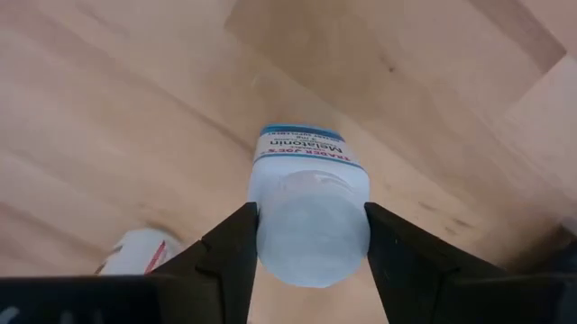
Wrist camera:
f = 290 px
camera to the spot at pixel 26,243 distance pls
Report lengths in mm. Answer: 215
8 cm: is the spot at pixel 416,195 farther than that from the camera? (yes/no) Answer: yes
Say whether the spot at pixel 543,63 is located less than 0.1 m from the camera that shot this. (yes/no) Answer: no
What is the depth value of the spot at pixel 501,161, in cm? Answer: 17.8
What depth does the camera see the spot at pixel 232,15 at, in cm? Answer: 14.7
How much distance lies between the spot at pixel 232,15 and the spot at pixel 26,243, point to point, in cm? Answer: 22.3
